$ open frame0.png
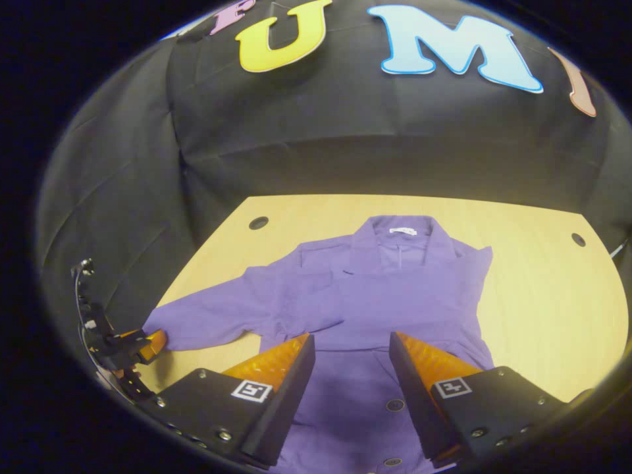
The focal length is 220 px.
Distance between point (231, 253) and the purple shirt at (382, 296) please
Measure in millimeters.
352
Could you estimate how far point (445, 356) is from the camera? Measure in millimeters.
87
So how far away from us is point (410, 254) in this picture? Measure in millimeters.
352
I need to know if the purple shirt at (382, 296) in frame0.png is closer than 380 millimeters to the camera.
Yes
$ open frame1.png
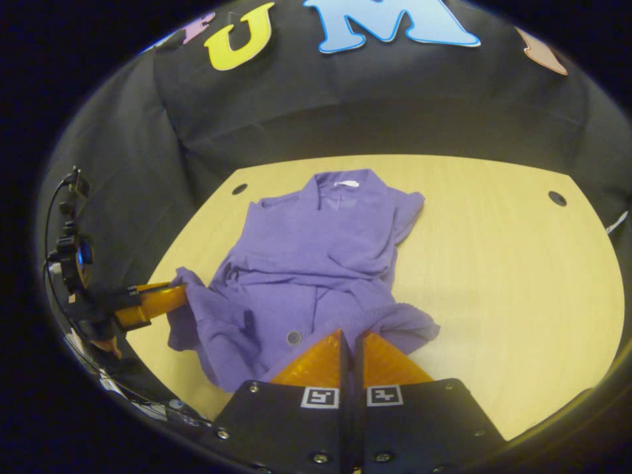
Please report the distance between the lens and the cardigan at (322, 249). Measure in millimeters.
303
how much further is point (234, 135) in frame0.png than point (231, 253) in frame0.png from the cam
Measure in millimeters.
103
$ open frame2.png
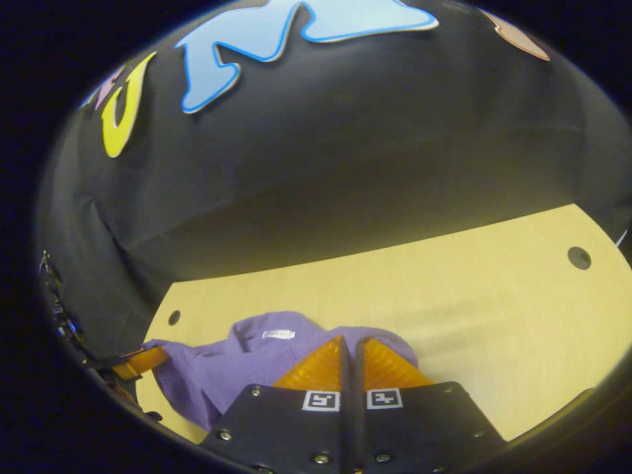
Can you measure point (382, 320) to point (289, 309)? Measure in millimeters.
160
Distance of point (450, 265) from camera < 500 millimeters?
Yes
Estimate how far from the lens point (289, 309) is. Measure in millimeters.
338
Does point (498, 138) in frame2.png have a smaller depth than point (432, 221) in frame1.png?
Yes
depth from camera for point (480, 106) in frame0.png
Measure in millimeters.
267
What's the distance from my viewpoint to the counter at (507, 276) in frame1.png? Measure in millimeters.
204
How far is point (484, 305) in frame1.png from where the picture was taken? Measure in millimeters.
196
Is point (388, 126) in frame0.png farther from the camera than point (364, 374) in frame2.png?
Yes
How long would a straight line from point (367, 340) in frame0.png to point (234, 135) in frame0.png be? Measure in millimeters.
698
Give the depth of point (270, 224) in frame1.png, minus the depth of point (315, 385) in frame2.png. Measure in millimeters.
348
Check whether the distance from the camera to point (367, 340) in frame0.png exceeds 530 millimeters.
No
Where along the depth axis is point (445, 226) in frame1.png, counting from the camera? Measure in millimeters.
310
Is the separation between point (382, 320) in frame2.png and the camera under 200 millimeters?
No
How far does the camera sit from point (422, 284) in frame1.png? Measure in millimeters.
258
